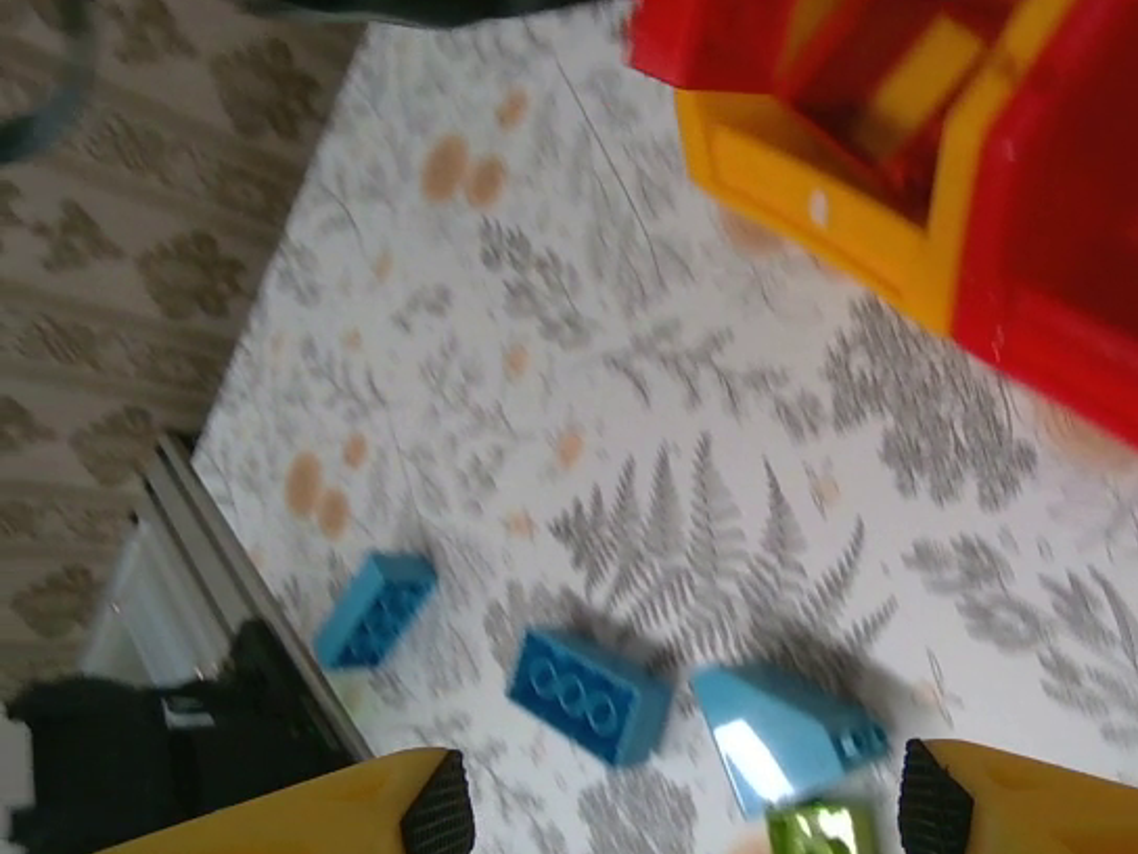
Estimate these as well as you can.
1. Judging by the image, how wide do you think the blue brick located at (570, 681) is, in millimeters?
My estimate is 36 millimeters.
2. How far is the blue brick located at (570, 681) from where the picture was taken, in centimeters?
Close to 31.2 centimeters.
